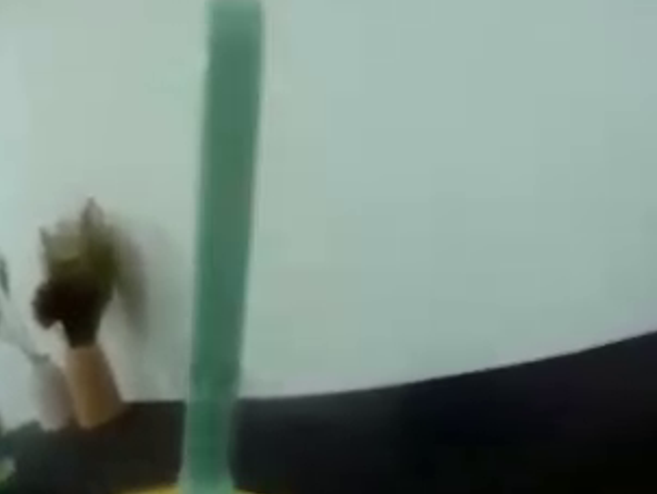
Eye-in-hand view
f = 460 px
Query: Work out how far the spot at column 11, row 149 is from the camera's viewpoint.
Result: 88.5 centimeters
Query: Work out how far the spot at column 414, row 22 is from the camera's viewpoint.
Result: 48.6 centimeters
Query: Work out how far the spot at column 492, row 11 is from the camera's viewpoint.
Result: 44.6 centimeters
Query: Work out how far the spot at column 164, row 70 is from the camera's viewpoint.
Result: 65.0 centimeters
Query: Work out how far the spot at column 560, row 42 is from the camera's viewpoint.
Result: 42.0 centimeters
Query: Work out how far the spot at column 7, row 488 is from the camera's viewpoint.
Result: 39.7 centimeters
